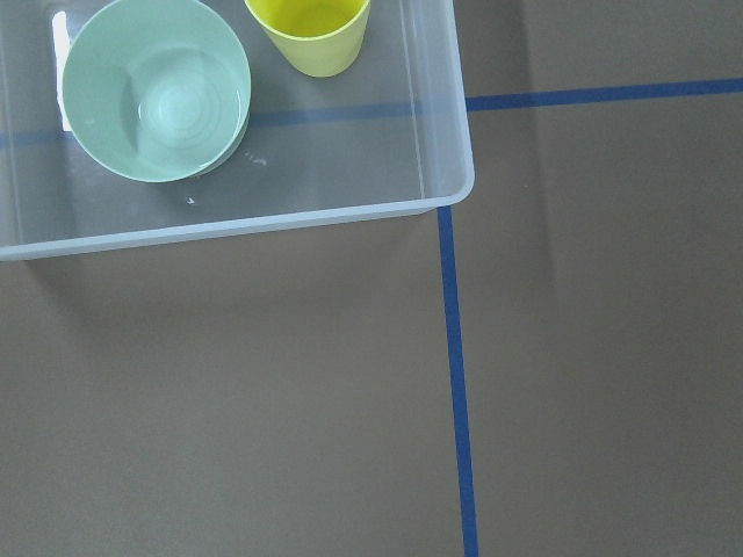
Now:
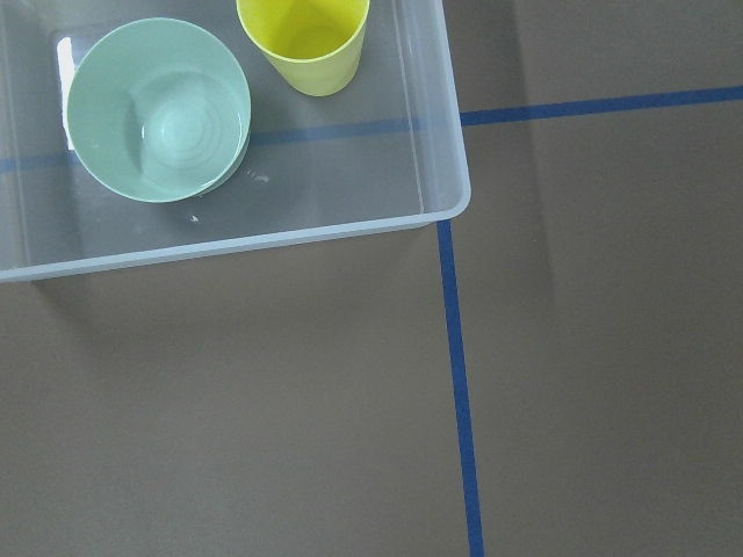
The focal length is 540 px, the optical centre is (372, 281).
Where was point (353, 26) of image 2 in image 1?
[358, 4]
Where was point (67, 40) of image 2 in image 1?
[63, 13]
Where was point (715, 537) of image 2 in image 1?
[708, 530]
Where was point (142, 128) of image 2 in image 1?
[138, 105]
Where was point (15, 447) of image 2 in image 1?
[6, 428]
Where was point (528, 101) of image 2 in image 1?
[533, 87]
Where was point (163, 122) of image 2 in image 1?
[160, 100]
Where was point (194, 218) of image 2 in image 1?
[190, 200]
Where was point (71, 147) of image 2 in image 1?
[65, 124]
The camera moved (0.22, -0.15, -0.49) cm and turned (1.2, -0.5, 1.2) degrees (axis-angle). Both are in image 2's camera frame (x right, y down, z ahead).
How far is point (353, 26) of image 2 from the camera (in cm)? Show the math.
Match in image 1: (358, 4)
Lens distortion: small
Without the rotation = (358, 4) rotated by (-1.2, 0.5, -1.2) degrees = (357, 18)
Disparity in y = 18 - 26 = -8 px, too small to triangulate
Depth by eye ≈ 37.5 cm
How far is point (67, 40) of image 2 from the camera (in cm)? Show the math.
Match in image 1: (63, 13)
Lens distortion: small
Without the rotation = (63, 13) rotated by (-1.2, 0.5, -1.2) degrees = (67, 35)
Disparity in y = 35 - 40 = -5 px, too small to triangulate
Depth by eye ≈ 39.9 cm
